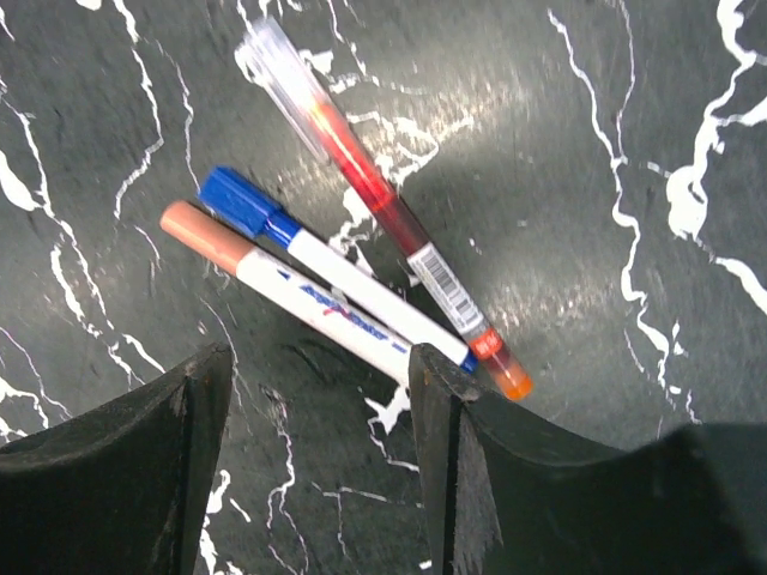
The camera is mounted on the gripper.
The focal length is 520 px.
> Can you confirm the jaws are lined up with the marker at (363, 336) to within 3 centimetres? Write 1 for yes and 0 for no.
1
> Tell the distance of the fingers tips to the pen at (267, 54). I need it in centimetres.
9.2
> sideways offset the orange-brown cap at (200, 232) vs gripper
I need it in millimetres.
left: 39
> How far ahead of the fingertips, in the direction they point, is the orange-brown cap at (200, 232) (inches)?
1.6
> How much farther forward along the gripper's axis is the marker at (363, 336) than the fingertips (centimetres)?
1.6
